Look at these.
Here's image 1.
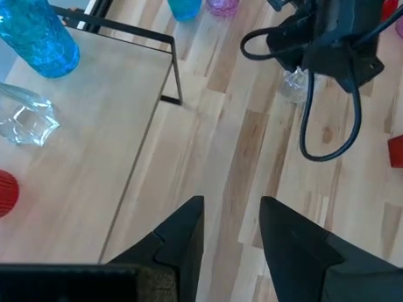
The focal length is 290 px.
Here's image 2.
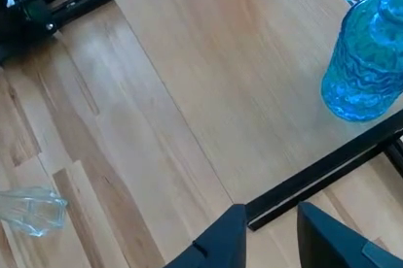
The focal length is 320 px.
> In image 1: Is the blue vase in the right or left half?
Left.
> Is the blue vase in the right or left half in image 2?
Right.
